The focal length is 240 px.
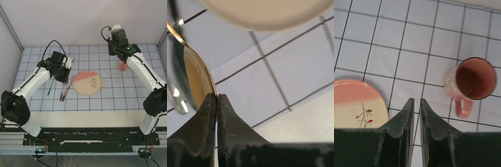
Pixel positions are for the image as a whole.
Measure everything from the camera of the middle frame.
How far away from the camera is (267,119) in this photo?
0.330 m

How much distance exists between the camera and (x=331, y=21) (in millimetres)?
293

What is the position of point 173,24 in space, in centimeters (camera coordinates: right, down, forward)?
(-8.3, -6.3, 24.5)

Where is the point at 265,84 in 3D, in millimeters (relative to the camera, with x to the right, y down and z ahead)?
(18, 1, 306)

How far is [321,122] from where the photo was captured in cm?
35.5

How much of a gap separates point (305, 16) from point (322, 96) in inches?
4.70

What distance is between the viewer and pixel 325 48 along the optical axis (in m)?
0.306

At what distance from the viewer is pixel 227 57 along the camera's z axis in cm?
27.8

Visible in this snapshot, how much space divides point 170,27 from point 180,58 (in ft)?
0.123

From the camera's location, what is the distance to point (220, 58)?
0.904ft

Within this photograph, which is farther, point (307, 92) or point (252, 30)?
point (307, 92)

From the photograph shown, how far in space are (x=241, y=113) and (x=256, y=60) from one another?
74 millimetres

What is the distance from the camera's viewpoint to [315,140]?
1.204 ft

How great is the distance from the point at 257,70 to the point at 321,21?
9.4cm

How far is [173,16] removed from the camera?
0.241 meters

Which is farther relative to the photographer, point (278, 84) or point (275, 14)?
point (278, 84)

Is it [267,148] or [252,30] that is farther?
[252,30]
